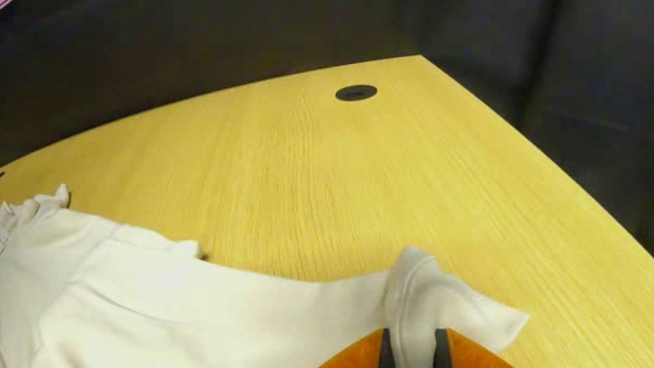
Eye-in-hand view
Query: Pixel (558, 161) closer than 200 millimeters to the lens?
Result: Nope
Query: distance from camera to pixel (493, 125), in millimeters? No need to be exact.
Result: 322 millimeters
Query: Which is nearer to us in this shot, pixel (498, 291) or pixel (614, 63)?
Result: Pixel (498, 291)
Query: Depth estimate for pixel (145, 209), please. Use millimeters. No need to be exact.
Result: 303 millimeters
